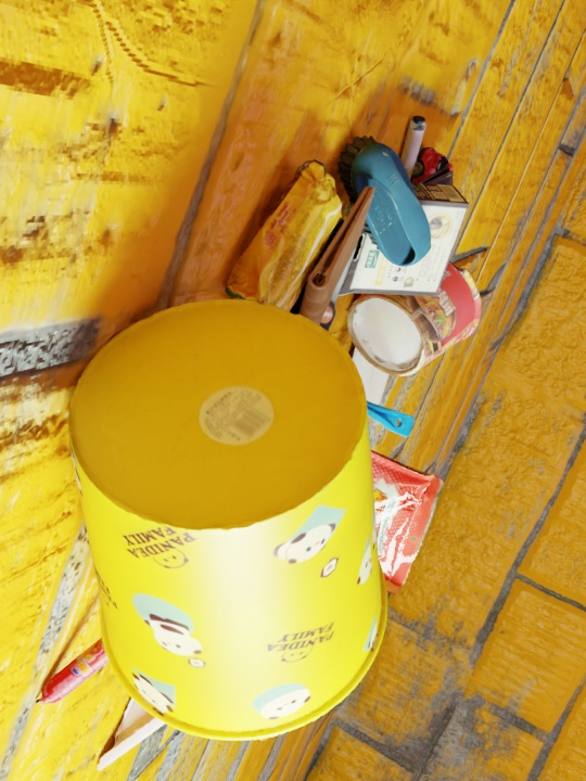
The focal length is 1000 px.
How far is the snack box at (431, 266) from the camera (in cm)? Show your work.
Endpoints: (337, 294), (464, 198)
True span ≈ 16.3 cm
Apparent span = √((464 - 337)² + (294 - 198)²) = 159 px
Distance = focal length × true span / apparent span = 1000 × 16.3 / 159 = 102.5 cm
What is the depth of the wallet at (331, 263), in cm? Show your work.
Endpoints: (363, 187), (313, 322)
True span ≈ 12.7 cm
Apparent span = √((363 - 313)² + (322 - 187)²) = 144 px
Distance = focal length × true span / apparent span = 1000 × 12.7 / 144 = 88.2 cm
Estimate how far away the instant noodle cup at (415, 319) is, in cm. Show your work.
Endpoints: (354, 346), (481, 299)
True span ≈ 15.9 cm
Apparent span = √((481 - 354)² + (346 - 299)²) = 135 px
Distance = focal length × true span / apparent span = 1000 × 15.9 / 135 = 117.8 cm
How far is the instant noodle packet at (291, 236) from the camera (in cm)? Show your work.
Endpoints: (320, 162), (245, 299)
True span ≈ 12.7 cm
Apparent span = √((320 - 245)² + (299 - 162)²) = 156 px
Distance = focal length × true span / apparent span = 1000 × 12.7 / 156 = 81.4 cm
